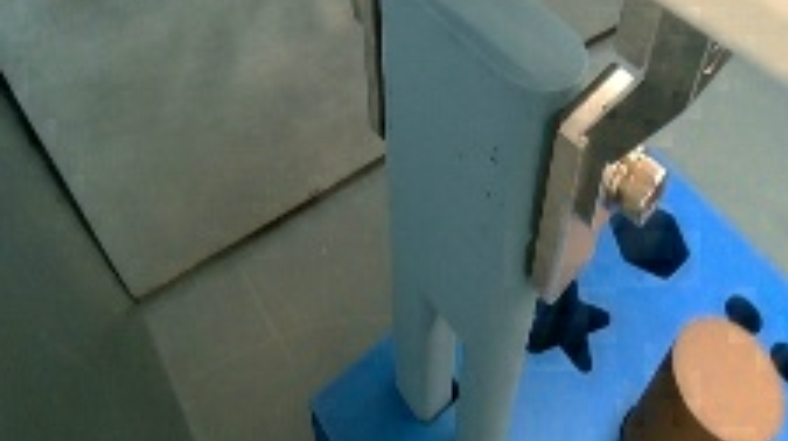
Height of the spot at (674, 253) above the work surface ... 4.0 cm
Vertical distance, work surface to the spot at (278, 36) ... 6.2 cm
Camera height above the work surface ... 25.6 cm
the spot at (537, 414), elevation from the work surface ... 5.0 cm
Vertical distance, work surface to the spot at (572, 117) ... 19.1 cm
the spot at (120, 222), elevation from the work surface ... 2.9 cm
